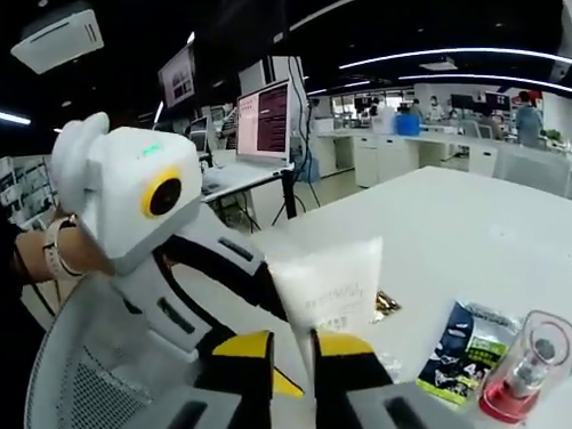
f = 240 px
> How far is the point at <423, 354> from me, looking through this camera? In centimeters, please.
20.8 cm
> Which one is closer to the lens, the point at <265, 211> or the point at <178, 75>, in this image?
The point at <178, 75>
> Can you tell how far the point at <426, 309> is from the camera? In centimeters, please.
27.0 cm
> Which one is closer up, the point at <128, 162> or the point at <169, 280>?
The point at <128, 162>
